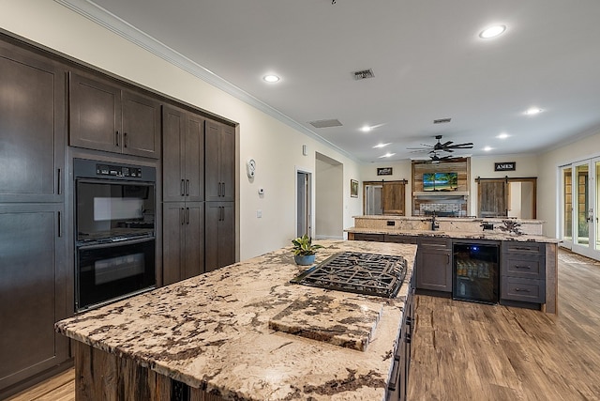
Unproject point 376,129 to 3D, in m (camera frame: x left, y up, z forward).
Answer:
(-1.51, 1.41, 5.57)

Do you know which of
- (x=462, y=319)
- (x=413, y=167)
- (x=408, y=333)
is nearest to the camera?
(x=408, y=333)

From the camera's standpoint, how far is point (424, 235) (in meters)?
3.75

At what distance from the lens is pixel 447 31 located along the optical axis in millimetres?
2352

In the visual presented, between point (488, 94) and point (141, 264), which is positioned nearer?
point (141, 264)

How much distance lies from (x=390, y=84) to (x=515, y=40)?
124 cm

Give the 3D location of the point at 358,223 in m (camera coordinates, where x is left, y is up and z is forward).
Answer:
(-0.97, -0.39, 4.66)

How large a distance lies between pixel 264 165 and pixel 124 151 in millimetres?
2119

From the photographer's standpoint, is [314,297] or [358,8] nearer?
[314,297]

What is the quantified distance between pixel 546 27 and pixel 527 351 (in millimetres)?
2725

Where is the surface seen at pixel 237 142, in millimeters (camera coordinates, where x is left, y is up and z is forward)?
(825, 769, 3723)

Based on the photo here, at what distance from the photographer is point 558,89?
11.7 feet

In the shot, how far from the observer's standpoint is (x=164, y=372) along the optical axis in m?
0.71

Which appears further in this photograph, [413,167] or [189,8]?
[413,167]

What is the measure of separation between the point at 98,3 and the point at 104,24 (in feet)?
0.56

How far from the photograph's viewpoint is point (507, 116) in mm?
4766

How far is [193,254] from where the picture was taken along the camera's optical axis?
120 inches

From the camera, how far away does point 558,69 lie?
9.92 ft

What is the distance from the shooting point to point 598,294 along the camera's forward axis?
3867 millimetres

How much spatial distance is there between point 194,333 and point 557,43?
362cm

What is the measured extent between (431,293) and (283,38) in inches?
142

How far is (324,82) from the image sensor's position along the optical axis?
11.1 ft

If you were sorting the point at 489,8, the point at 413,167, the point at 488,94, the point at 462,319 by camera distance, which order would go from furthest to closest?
the point at 413,167, the point at 488,94, the point at 462,319, the point at 489,8
